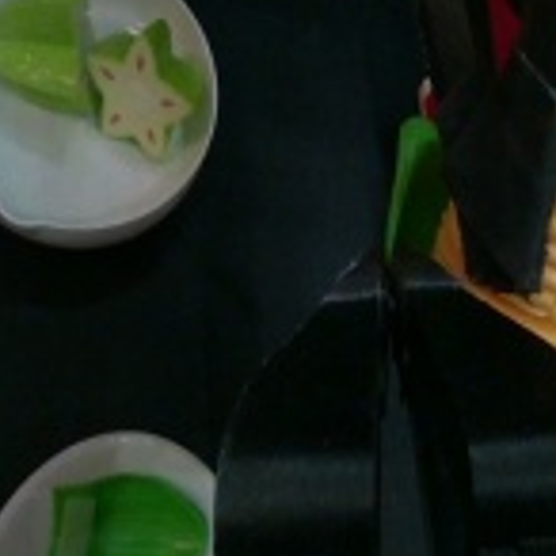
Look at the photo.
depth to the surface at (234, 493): 7.5 cm
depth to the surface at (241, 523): 7.4 cm
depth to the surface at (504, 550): 7.1 cm
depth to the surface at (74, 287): 25.6 cm
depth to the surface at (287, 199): 30.3 cm
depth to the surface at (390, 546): 26.2 cm
